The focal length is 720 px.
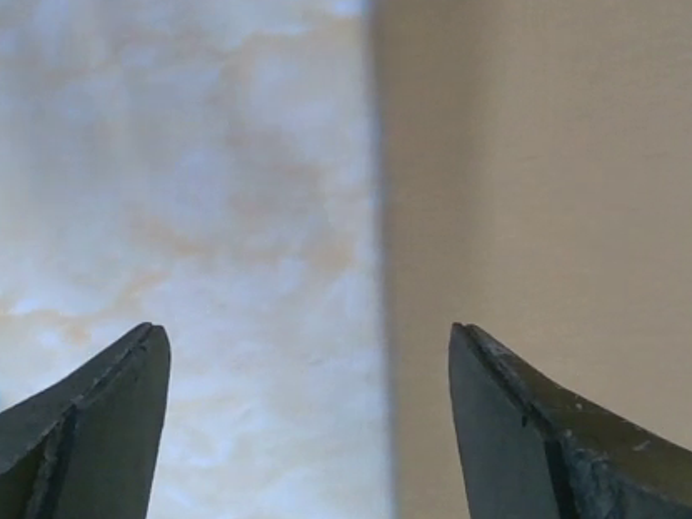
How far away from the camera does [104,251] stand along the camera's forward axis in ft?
0.666

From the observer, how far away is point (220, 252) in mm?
202

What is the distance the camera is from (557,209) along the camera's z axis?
0.192 m

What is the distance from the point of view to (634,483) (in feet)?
0.227

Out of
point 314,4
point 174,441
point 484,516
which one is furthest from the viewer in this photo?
point 174,441

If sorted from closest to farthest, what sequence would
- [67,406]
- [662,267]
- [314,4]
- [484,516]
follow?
[67,406], [484,516], [314,4], [662,267]

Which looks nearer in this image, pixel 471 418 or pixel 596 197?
pixel 471 418

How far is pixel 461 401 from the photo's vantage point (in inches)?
5.35

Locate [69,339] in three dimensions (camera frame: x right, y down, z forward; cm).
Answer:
(-8.5, 2.5, 21.7)

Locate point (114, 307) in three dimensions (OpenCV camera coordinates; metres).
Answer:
(-0.069, 0.014, 0.212)

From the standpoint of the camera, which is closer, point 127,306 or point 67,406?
point 67,406

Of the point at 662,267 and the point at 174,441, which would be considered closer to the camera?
the point at 662,267

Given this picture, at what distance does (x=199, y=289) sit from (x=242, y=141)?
0.155 feet

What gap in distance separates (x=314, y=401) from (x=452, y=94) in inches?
4.04

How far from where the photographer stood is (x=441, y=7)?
170 millimetres

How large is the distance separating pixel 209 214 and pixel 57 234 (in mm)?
45

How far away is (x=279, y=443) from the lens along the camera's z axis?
0.232 metres

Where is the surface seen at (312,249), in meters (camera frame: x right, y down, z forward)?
(-0.010, -0.003, 0.201)

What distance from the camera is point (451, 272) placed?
20.1 cm

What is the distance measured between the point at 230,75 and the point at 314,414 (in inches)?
4.23

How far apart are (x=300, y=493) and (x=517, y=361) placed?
14.4cm

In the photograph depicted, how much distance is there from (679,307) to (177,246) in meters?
0.141

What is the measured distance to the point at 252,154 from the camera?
189 millimetres
